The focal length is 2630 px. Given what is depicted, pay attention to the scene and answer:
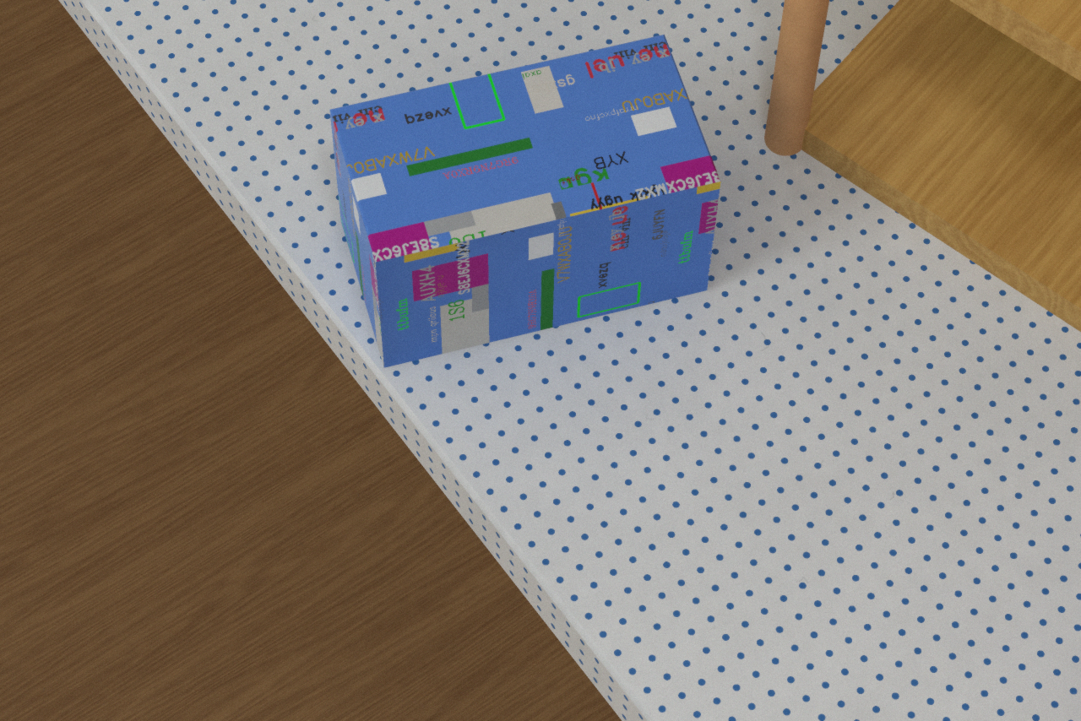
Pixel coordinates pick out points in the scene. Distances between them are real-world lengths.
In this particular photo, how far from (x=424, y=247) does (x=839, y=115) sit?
0.20 meters

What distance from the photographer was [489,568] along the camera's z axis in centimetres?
195.4

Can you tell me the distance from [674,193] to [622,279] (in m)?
0.05

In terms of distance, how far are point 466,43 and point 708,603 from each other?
0.26m

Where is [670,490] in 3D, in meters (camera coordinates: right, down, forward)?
(0.047, 0.047, 0.944)

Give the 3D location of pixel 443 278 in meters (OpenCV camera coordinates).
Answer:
(-0.034, -0.029, 0.925)

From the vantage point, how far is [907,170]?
3.273 ft

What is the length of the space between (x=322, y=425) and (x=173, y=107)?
998 mm

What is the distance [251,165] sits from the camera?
1.01m

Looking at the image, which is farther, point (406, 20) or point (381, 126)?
point (406, 20)

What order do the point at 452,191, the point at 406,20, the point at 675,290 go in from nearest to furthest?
the point at 452,191 → the point at 675,290 → the point at 406,20

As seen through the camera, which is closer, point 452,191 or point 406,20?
point 452,191

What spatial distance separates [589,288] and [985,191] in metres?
0.16

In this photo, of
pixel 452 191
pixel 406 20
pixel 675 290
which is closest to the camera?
pixel 452 191

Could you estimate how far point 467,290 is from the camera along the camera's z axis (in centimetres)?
93.7

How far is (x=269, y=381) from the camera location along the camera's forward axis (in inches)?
79.98

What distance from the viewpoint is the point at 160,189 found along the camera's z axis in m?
2.12

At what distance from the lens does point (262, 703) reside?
189.8 cm

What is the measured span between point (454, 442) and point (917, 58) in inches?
9.52

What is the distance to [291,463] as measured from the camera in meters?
2.00

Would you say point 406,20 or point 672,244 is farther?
point 406,20

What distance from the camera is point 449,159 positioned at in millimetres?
924

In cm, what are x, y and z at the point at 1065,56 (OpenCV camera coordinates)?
(17.4, -10.1, 87.0)
